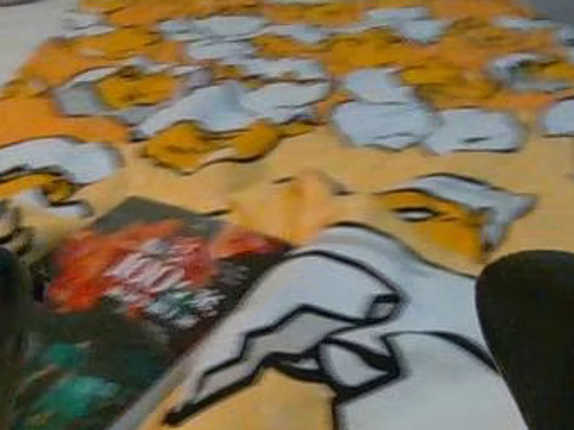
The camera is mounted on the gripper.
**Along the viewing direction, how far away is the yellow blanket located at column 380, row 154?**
60.5 centimetres

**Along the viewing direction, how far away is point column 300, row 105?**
70.9 centimetres

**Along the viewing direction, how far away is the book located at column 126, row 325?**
35.5 centimetres

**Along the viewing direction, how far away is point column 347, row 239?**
37.3 centimetres

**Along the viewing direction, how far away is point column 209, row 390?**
28.4 centimetres

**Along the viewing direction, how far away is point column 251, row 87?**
76.0 centimetres

